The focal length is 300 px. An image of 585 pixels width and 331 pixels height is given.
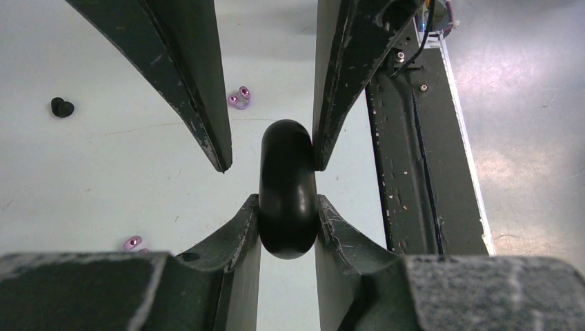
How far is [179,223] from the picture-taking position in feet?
1.101

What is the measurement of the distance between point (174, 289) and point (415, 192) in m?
0.372

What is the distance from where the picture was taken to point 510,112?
0.419 m

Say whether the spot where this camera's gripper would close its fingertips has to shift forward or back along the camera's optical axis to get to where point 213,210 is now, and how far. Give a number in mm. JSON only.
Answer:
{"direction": "forward", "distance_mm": 194}

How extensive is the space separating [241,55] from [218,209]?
0.214 m

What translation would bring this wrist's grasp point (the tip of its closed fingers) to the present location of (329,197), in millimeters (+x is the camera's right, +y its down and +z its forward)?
(43, 18, 202)

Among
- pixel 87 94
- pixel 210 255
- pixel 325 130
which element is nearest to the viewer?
pixel 210 255

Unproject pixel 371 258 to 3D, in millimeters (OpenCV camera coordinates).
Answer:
(19, 23, 73)

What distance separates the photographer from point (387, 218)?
1.175ft

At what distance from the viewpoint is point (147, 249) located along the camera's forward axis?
323 mm

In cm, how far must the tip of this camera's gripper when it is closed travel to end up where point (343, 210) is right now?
20.8

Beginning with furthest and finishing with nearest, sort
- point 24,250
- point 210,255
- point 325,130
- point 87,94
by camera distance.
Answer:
point 87,94
point 24,250
point 325,130
point 210,255

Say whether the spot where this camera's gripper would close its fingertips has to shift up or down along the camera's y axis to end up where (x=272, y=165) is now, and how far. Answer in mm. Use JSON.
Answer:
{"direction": "up", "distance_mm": 19}

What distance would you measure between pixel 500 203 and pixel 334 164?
0.217 metres

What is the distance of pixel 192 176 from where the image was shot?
35.3cm

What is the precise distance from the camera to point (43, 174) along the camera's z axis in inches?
13.32

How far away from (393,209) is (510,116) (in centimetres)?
22.9

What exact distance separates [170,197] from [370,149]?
25.3 cm

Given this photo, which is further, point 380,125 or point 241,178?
point 380,125

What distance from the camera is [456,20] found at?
45.6 cm

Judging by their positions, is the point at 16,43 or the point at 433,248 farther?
the point at 16,43

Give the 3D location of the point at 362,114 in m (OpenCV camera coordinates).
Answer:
(0.091, -0.069, 0.399)

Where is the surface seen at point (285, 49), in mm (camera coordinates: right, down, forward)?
(-13, -165, 420)

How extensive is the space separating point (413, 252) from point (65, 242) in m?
0.390

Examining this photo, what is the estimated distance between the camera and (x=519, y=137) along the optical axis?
40.7 cm

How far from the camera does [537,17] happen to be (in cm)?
47.9
